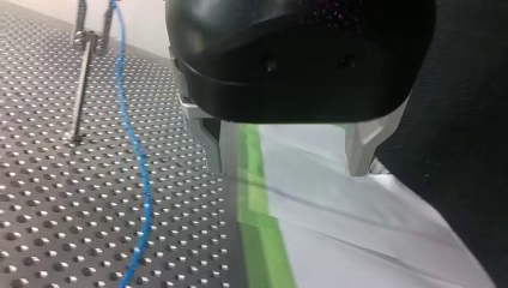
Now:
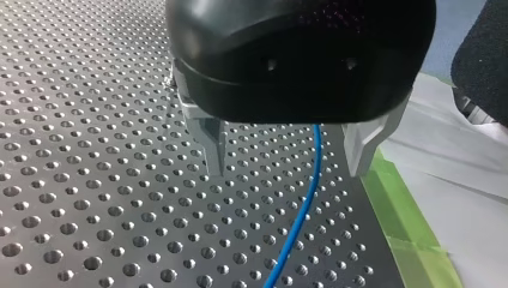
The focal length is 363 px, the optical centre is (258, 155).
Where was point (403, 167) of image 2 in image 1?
[286, 223]
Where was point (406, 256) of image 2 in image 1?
out of view
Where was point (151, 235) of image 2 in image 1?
out of view
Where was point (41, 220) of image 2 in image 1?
out of view
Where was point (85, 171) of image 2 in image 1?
out of view
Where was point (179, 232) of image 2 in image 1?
out of view
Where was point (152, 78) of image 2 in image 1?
[53, 133]
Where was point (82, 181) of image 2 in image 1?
out of view
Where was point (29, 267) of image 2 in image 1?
out of view
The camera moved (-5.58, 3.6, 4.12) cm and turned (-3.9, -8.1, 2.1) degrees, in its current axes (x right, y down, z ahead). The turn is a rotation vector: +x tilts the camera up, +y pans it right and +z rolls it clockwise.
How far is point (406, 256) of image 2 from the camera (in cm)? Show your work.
In image 1: out of view, so can't triangulate
Estimated depth ≈ 27.0 cm
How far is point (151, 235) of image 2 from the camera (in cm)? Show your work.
In image 1: out of view, so can't triangulate
Estimated depth ≈ 21.8 cm
